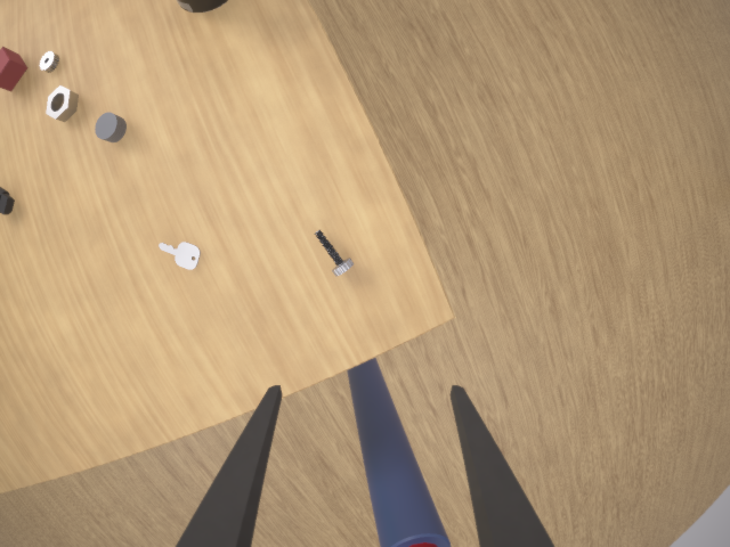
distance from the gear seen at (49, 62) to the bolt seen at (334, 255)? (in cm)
Measured in 3D, the distance from the gear seen at (49, 62) to the bolt seen at (334, 255) is 38.3cm.
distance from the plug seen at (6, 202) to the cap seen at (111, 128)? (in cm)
Measured in 3D, the distance from the plug seen at (6, 202) to the cap seen at (111, 128) is 16.5cm.
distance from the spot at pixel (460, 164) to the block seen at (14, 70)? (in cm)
Measured in 3D, the distance from the spot at pixel (460, 164) to the block seen at (14, 70) is 124.3cm.
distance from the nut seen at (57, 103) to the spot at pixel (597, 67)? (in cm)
Measured in 3D, the distance from the nut seen at (57, 103) to the spot at pixel (597, 67) is 183.5cm.
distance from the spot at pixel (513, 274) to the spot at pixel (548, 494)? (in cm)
Measured in 3D, the distance from the spot at pixel (513, 274) to the spot at pixel (548, 494) is 128.7cm.
